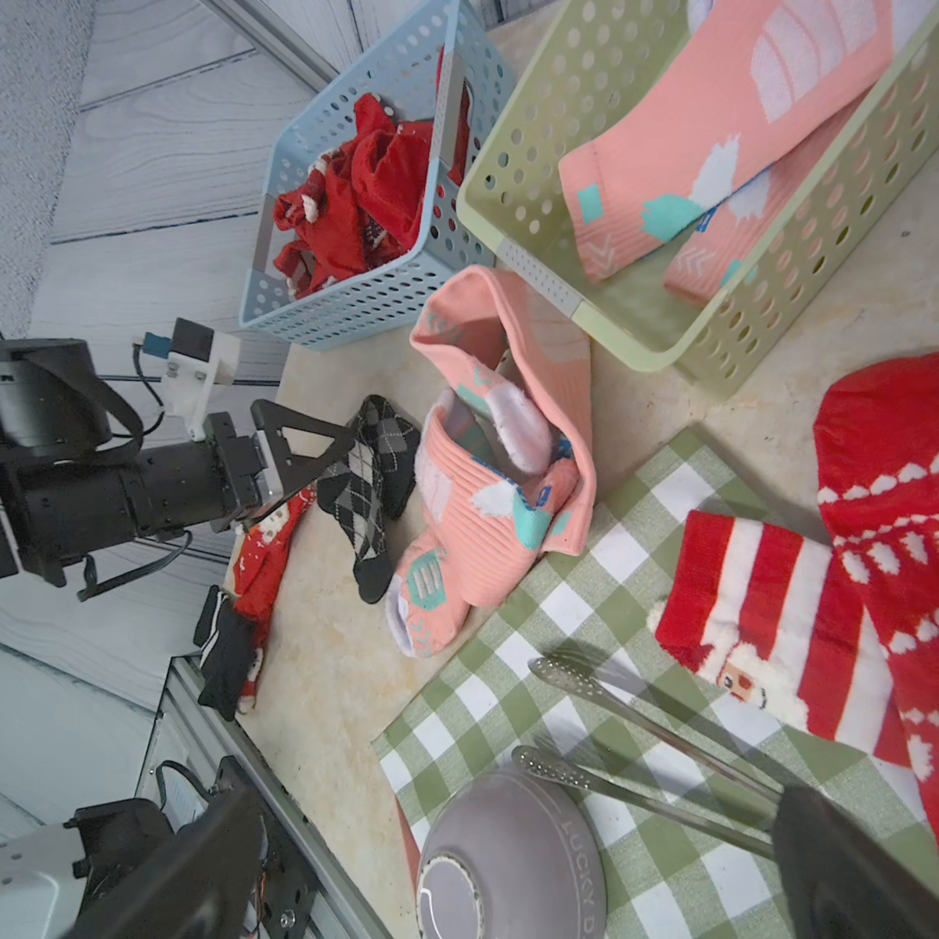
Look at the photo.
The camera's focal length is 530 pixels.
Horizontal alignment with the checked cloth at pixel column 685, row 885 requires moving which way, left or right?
right
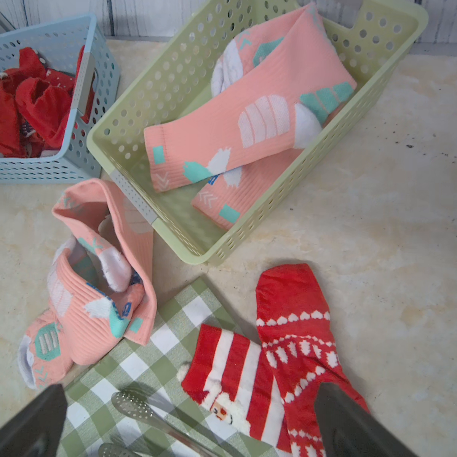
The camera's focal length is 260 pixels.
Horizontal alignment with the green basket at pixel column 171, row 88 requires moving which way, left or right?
left
